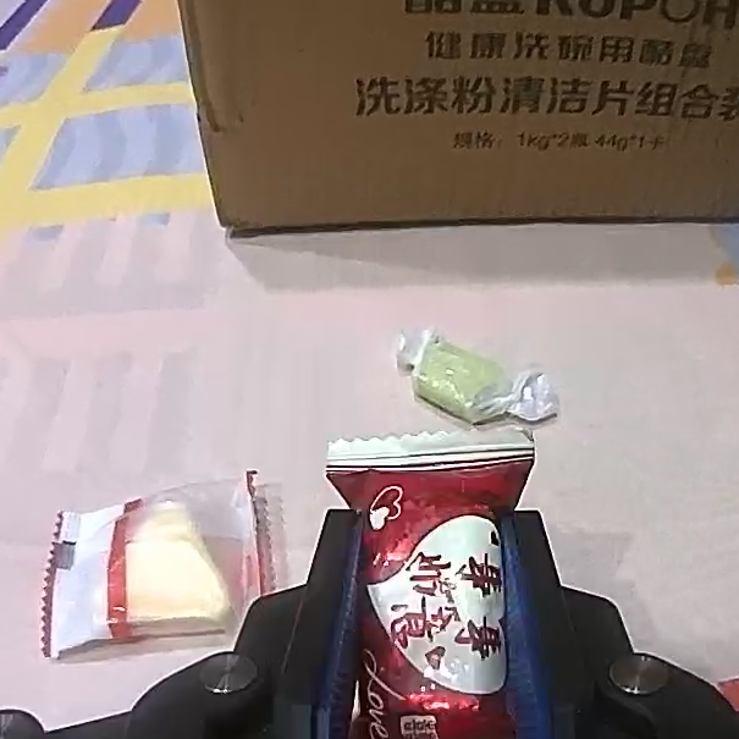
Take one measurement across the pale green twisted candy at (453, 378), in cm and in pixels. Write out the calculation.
True size ≈ 4.9 cm
Opposite edges: (397, 358), (556, 417)
Size in pixels = √((556 − 397)² + (417 − 358)²) = 170 px
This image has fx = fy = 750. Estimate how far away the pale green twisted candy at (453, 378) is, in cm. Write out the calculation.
Depth = focal length × true size ÷ size in pixels = 750 × 4.9 ÷ 170 = 21.6 cm
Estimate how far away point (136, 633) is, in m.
0.16
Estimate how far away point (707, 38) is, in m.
0.21
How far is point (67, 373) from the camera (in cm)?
22.1
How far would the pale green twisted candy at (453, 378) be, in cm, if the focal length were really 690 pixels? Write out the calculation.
Depth = focal length × true size ÷ size in pixels = 690 × 4.9 ÷ 170 = 19.9 cm
